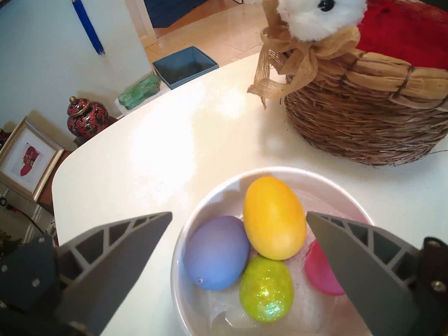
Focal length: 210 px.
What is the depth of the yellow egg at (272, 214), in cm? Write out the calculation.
True size ≈ 5.4 cm
Endpoints: (263, 176), (284, 259)
Size in the image = √((284 - 263)² + (259 - 176)²) = 86 px
Distance from the camera = focal length × true size / size in the image = 210 × 5.4 / 86 = 13.2 cm
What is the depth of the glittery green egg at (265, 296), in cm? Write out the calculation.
True size ≈ 3.6 cm
Endpoints: (259, 320), (275, 260)
Size in the image = √((275 - 259)² + (320 - 260)²) = 62 px
Distance from the camera = focal length × true size / size in the image = 210 × 3.6 / 62 = 12.2 cm
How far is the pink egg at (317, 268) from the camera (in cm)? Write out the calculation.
True size ≈ 3.1 cm
Endpoints: (308, 250), (331, 295)
Size in the image = √((331 - 308)² + (295 - 250)²) = 51 px
Distance from the camera = focal length × true size / size in the image = 210 × 3.1 / 51 = 12.8 cm
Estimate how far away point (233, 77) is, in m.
0.331
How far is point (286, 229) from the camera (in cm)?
12.2
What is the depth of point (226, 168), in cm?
23.0
